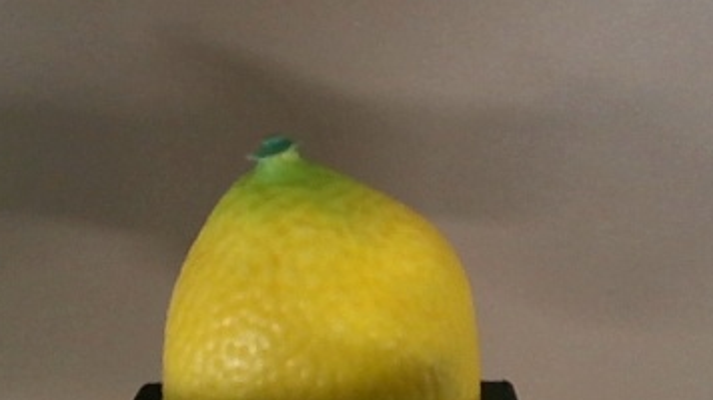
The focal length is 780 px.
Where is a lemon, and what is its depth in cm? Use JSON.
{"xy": [323, 361], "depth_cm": 12.3}
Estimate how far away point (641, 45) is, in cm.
20.7
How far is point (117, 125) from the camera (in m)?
0.225
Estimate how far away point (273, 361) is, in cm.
12.3
